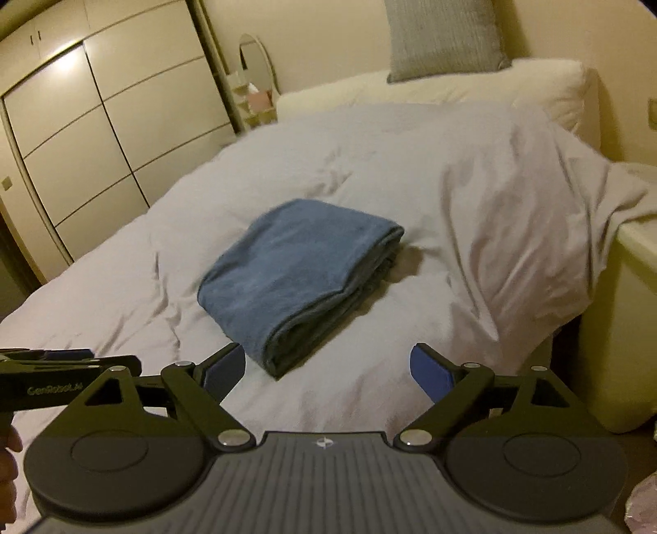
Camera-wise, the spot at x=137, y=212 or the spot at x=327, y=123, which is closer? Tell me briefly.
The spot at x=327, y=123 sits closer.
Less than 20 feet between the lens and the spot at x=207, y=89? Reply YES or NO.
YES
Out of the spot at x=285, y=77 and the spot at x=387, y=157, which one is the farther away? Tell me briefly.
The spot at x=285, y=77 is farther.
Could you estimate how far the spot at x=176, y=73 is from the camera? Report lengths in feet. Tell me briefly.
5.7 feet, roughly.
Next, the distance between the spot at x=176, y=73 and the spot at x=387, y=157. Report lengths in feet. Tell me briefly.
About 7.2 feet.
